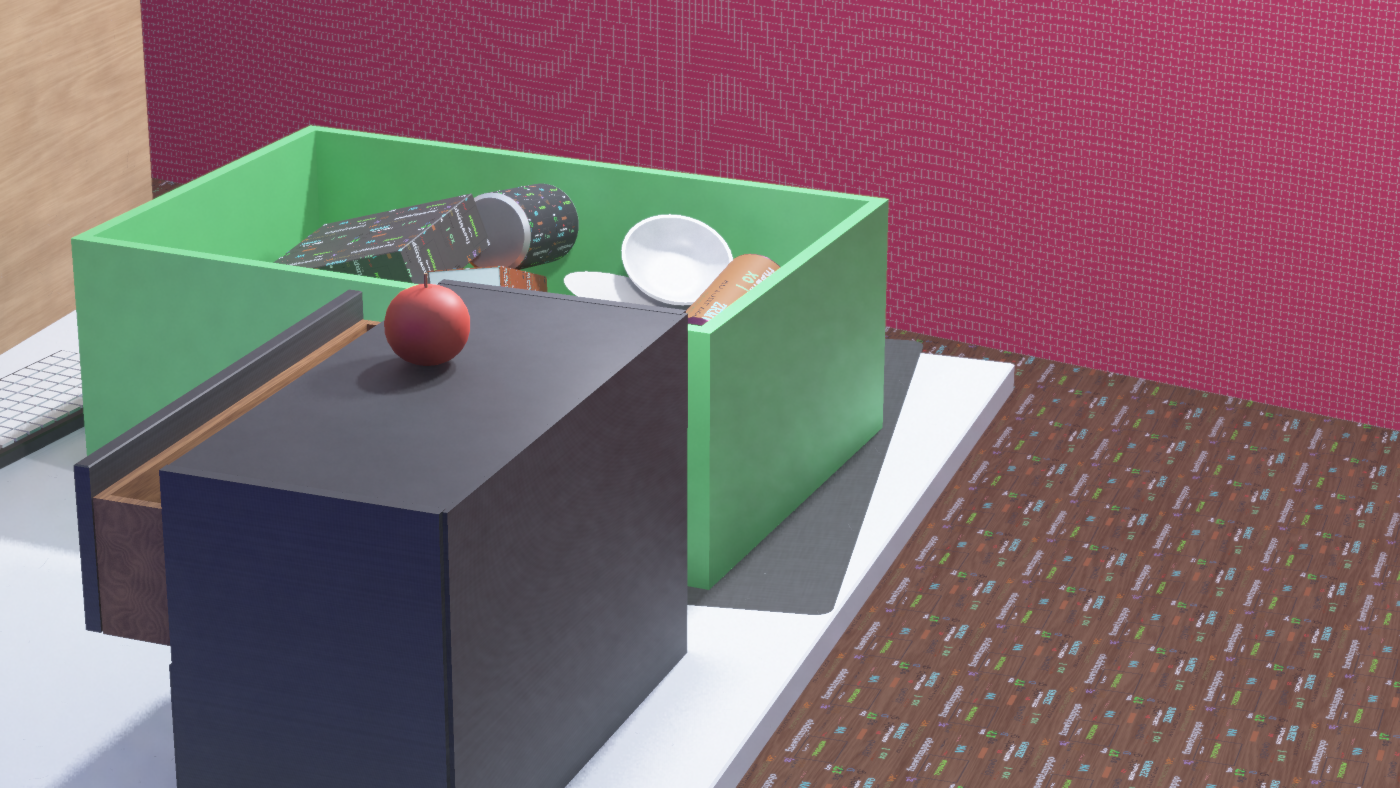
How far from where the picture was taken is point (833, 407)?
2.636 meters

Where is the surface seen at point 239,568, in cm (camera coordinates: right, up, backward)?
(-29.6, -11.2, -192.6)

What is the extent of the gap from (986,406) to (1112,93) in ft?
7.923

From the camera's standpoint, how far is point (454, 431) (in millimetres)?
1990

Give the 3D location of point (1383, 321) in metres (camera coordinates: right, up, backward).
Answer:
(1.142, 0.121, -5.004)

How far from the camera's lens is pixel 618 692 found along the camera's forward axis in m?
2.185

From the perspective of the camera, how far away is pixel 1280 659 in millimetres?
4212

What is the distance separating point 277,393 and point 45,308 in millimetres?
1033

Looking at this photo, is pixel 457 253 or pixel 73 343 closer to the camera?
pixel 457 253

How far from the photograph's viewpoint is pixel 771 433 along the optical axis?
2504 millimetres

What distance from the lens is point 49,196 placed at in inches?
118.11

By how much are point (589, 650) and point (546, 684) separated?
75 mm

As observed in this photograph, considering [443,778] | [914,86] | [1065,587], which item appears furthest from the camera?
[914,86]

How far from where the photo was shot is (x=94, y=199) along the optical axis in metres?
3.086

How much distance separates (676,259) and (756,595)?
41.1 centimetres

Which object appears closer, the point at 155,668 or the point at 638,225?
the point at 155,668

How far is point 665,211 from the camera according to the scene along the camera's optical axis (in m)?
2.773
